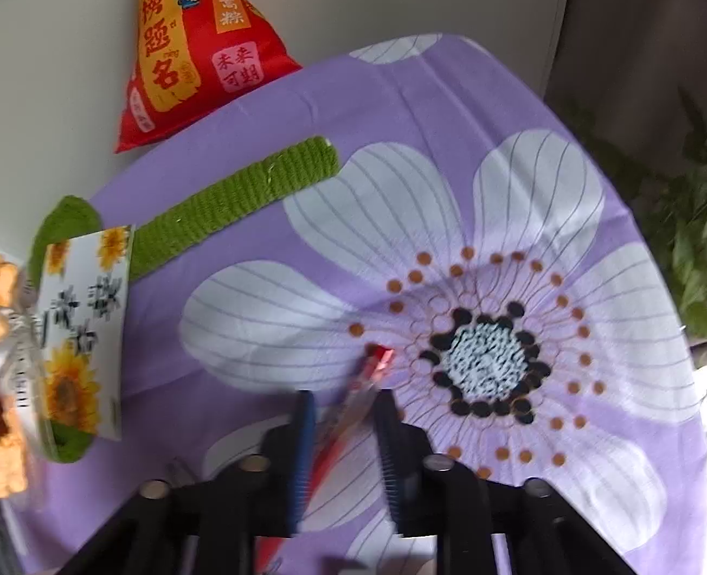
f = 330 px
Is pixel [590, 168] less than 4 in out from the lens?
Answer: No.
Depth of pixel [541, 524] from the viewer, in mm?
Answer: Roughly 51 mm from the viewpoint.
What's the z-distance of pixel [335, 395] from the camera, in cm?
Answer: 12.9 cm, roughly.
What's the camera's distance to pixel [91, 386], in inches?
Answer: Its depth is about 4.9 in.
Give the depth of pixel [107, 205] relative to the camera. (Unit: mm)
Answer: The camera is 191 mm from pixel [107, 205].
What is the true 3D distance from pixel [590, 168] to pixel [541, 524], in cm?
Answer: Approximately 16.5 cm.
